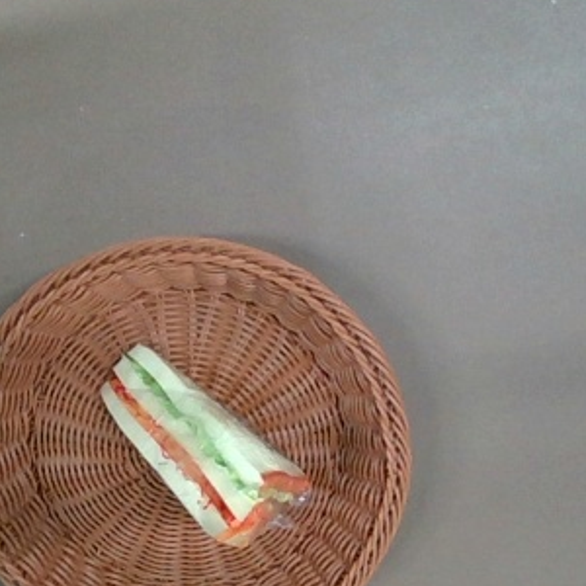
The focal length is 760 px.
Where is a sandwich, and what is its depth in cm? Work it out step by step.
Pixel: (231, 483)
Opposite edges: (167, 485), (226, 411)
Size in pixels = sqrt((226 - 167)**2 + (485 - 411)**2) = 95 px
Actual size ~ 5.6 cm
Distance from the camera = focal length * actual size / size in pixels = 760 * 5.6 / 95 = 44.8 cm
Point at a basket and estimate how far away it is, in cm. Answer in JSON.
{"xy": [81, 528], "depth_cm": 54.4}
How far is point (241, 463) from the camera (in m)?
0.424
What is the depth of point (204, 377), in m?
0.514
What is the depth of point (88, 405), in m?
0.522
